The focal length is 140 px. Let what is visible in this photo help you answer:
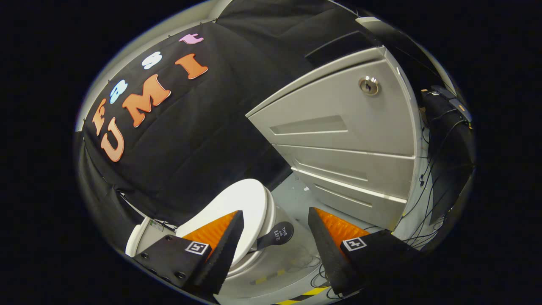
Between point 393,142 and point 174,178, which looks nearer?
point 393,142

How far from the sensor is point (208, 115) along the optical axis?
81.8cm

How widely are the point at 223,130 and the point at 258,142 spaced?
0.916 feet

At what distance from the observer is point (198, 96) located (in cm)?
74.1

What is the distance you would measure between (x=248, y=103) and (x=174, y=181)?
0.887 m

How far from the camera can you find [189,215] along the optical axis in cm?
105.8

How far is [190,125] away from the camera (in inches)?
31.00

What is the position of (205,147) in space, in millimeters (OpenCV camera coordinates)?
(-487, -89, 883)

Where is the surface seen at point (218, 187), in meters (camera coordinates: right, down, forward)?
(-0.452, 0.270, 1.033)

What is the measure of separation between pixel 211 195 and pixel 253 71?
3.840 feet

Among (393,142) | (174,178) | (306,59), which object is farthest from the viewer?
(174,178)

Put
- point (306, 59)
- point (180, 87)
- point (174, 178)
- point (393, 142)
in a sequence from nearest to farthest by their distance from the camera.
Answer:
point (393, 142)
point (180, 87)
point (306, 59)
point (174, 178)

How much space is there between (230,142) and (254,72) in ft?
2.064

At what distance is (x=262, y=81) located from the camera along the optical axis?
87.8 cm

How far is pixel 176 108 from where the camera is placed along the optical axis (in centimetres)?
70.2

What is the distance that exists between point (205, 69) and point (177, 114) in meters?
0.407

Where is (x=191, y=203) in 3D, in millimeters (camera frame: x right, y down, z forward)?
(-741, 466, 1013)

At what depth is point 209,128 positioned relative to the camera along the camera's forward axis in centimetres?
85.2

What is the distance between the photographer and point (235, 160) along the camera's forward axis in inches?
39.94

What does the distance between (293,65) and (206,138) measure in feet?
3.120

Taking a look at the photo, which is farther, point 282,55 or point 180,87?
point 282,55

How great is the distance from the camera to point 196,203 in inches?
40.54

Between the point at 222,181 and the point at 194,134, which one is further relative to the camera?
the point at 222,181
